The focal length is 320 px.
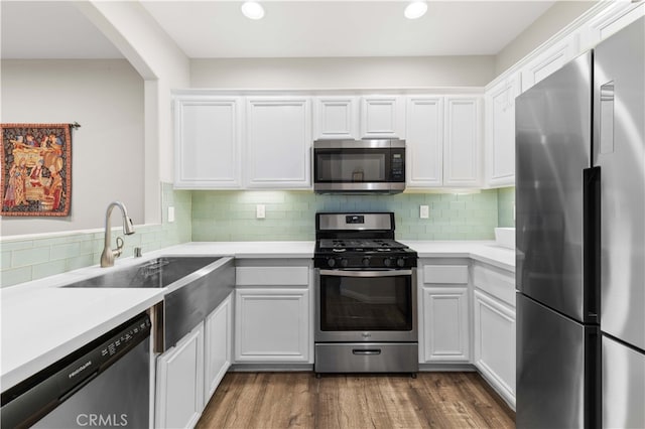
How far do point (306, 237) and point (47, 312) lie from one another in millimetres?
2115

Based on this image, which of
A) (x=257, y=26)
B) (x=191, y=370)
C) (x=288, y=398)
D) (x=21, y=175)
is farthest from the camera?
(x=21, y=175)

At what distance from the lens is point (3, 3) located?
2.25 meters

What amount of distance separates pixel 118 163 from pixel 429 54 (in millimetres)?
3083

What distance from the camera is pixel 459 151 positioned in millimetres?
2662

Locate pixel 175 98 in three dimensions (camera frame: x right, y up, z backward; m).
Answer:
(-1.21, 0.96, -2.63)

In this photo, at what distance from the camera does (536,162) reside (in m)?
1.19

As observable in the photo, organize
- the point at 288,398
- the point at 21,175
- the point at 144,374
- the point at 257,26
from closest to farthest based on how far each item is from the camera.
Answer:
the point at 144,374 → the point at 288,398 → the point at 257,26 → the point at 21,175

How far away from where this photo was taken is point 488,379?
2.10m

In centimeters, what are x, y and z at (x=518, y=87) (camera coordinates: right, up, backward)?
(135, 88, -219)

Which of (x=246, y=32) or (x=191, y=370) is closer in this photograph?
(x=191, y=370)

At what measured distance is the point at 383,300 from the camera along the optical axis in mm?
2289

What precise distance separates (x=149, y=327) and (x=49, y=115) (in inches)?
120

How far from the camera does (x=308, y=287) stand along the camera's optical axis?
2320mm

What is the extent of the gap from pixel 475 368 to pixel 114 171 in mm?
3524

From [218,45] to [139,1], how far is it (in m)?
0.67

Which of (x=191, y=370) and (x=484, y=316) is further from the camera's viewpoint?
(x=484, y=316)

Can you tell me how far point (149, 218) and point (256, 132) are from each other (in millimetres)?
1068

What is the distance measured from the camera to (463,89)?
2631mm

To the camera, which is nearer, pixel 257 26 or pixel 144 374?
pixel 144 374

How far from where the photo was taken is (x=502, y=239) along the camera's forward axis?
2.55m

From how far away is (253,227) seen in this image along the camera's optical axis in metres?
2.96

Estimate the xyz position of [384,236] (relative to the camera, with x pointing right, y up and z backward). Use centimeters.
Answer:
(56, -20, -289)
